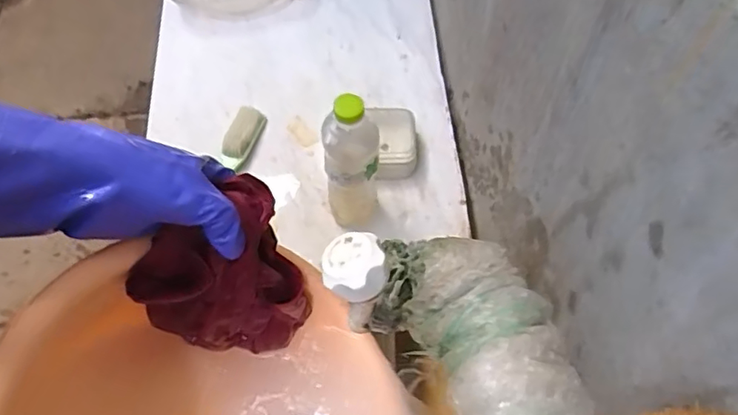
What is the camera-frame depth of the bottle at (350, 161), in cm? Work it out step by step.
Edge pixels: (345, 93), (356, 226)
Physical size parallel to the image plane ≈ 15.2 cm
Size in pixels = √((356 − 345)² + (226 − 93)²) = 133 px
Focal length ≈ 560 px
Depth = focal length × physical size / size in pixels = 560 × 15.2 / 133 = 64.0 cm
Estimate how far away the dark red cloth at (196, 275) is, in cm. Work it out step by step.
Edge pixels: (129, 297), (270, 189)
Physical size parallel to the image plane ≈ 15.1 cm
Size in pixels = √((270 − 129)² + (297 − 189)²) = 178 px
Depth = focal length × physical size / size in pixels = 560 × 15.1 / 178 = 47.5 cm
